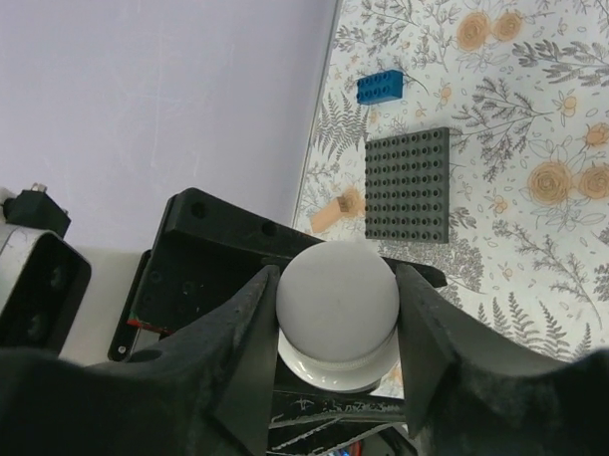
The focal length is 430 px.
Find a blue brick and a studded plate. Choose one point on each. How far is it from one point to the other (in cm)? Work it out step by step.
Blue brick: at (379, 87), depth ≈ 53.3 cm
Studded plate: at (407, 186), depth ≈ 51.2 cm
Gap in the image plane ≈ 12.9 cm
Depth gap = 53.3 - 51.2 = 2.1 cm
Distance = √(gap in the image plane² + depth gap²) = √(12.9² + 2.1²) = 13.1 cm
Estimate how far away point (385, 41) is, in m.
0.551
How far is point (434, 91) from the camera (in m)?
0.490
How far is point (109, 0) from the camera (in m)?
0.530
